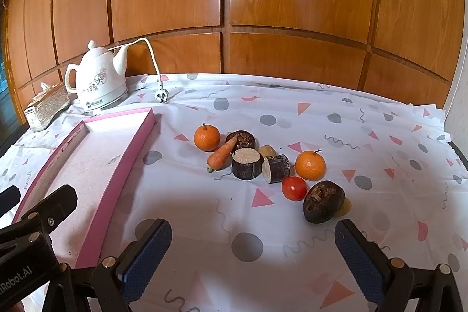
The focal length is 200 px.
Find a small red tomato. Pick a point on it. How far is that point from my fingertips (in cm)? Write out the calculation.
Where the fingertips would meet: at (253, 215), depth: about 12.9 cm
Small red tomato: at (293, 185), depth: about 21.8 cm
Forward = object depth - fingertip depth = 21.8 - 12.9 = 8.9 cm
Right of the fingertips: about 4.5 cm
Down from the fingertips: about -0.9 cm
Straight-line distance = sqrt(forward^2 + right^2 + down^2) = sqrt(8.9^2 + 4.5^2 + (-0.9)^2) = 10.0 cm
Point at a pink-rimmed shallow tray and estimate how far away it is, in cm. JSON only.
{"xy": [94, 160], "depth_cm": 24.9}
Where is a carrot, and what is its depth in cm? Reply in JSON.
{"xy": [218, 157], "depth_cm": 24.9}
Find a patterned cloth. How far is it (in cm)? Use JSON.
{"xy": [247, 278], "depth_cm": 15.0}
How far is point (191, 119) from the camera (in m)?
0.345
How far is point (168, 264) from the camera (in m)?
0.152
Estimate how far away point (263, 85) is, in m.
0.488
